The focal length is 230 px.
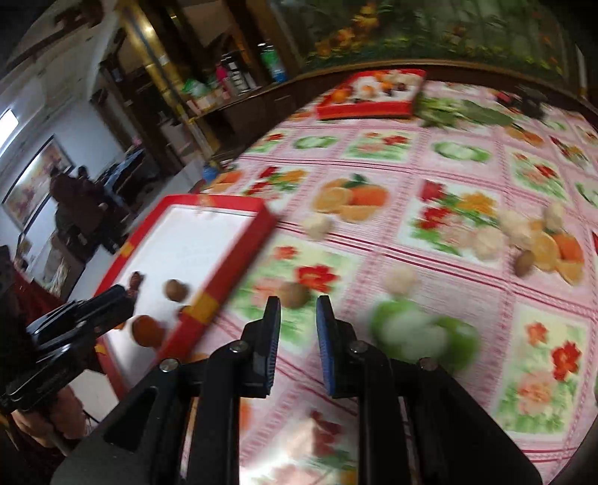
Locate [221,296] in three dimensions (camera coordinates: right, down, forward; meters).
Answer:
(-0.068, 0.045, 0.198)

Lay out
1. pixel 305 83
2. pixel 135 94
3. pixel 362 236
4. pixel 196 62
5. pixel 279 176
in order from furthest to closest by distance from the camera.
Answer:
pixel 135 94
pixel 196 62
pixel 305 83
pixel 279 176
pixel 362 236

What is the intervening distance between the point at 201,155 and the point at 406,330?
2350mm

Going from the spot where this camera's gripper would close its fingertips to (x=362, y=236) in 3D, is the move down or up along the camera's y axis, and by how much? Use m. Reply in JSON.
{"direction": "up", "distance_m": 0.046}

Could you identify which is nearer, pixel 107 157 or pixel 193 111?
pixel 193 111

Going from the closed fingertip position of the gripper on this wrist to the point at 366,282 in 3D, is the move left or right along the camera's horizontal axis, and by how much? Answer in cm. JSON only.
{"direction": "right", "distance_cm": 5.4}

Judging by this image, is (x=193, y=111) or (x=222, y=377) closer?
(x=222, y=377)

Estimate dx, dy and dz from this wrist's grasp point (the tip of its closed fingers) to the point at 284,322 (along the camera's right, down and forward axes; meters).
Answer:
(-0.011, 0.024, 0.047)

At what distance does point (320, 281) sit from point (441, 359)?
11.5 cm

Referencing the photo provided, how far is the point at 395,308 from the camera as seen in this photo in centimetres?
15.1

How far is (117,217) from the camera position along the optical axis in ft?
8.715

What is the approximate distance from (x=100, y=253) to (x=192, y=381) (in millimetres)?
4064

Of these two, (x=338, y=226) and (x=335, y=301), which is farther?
(x=338, y=226)

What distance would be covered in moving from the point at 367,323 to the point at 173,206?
37.3 cm

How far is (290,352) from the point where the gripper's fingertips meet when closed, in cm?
5.1

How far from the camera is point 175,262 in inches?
10.51

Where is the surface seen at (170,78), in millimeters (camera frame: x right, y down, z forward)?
(-1107, -1482, 1387)

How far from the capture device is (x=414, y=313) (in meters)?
0.142

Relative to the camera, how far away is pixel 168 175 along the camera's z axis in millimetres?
3292

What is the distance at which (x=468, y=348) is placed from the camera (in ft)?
0.359

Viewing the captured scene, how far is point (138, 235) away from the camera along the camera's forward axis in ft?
1.086

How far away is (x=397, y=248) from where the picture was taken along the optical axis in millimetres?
181

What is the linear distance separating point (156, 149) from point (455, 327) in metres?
3.852

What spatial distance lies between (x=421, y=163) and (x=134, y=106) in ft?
12.533

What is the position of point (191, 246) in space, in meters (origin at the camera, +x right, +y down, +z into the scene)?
(-0.134, -0.001, 0.275)

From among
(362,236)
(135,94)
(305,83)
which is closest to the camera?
(362,236)

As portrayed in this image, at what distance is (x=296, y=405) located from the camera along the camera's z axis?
0.129m
